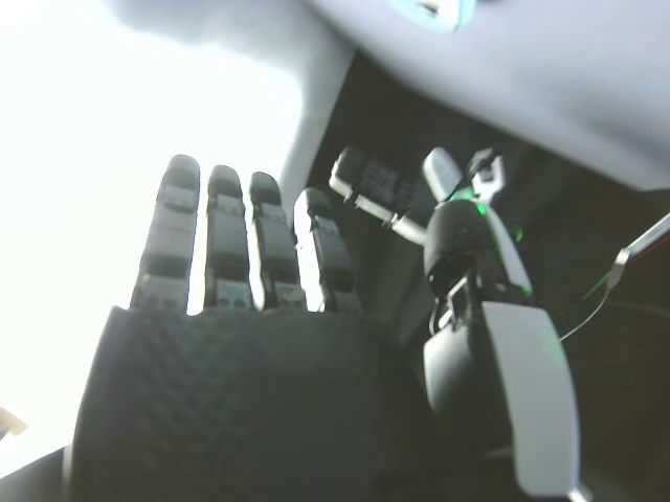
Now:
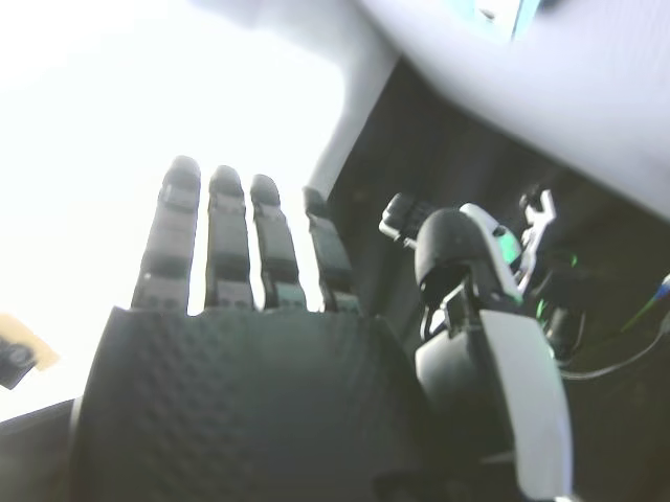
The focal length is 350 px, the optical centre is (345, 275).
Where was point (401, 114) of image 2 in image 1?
[365, 107]
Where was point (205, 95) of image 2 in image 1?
[157, 118]
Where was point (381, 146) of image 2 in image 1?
[349, 142]
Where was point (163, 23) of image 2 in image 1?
[100, 52]
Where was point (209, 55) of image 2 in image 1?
[155, 77]
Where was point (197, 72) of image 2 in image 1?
[144, 96]
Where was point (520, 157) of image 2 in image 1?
[488, 138]
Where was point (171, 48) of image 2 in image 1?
[112, 76]
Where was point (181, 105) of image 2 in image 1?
[133, 132]
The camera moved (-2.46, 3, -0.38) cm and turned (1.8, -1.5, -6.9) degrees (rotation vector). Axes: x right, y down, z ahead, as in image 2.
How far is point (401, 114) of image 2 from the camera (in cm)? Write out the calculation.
Same point in image 1: (365, 107)
Lens distortion: small
Corrected for the turn = (365, 107) rotated by (-1.8, 1.5, 6.9) degrees = (393, 124)
Parallax in y = 124 - 114 = 10 px
Pixels from centre = 124 - 275 = -151 px
Depth = (focal length * move down - pixels from centre * move ahead) / parallax = (350 * 3 - (-151) * (-0.38)) / 10 = (1050 - 57.38) / 10 = 992.62 / 10 = 99.3 cm
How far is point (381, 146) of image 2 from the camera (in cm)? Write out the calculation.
Same point in image 1: (349, 142)
Lens distortion: small
Corrected for the turn = (349, 142) rotated by (-1.8, 1.5, 6.9) degrees = (373, 156)
Parallax in y = 156 - 146 = 10 px
Pixels from centre = 156 - 275 = -119 px
Depth = (focal length * move down - pixels from centre * move ahead) / parallax = (350 * 3 - (-119) * (-0.38)) / 10 = (1050 - 45.22) / 10 = 1004.78 / 10 = 100.5 cm
